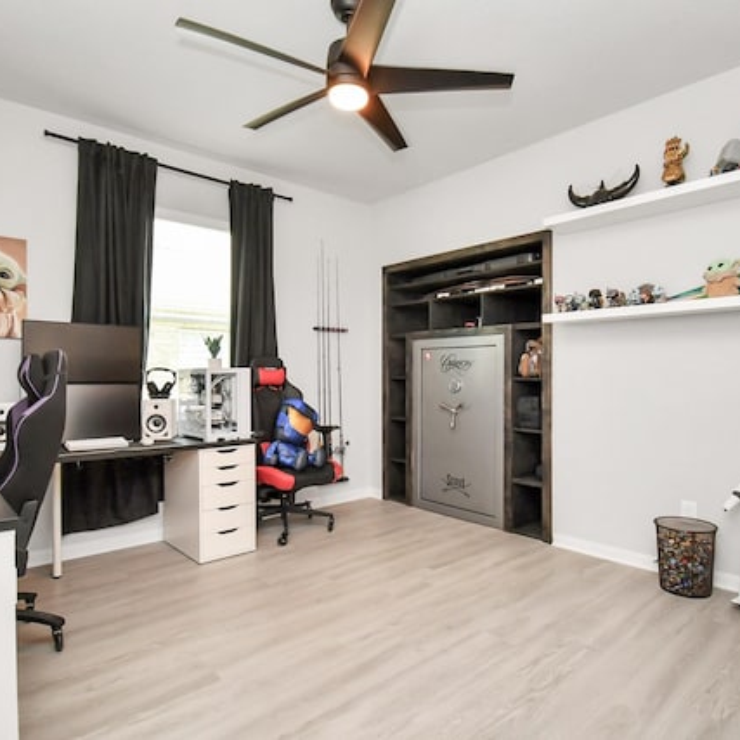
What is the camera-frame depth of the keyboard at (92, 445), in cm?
295.3
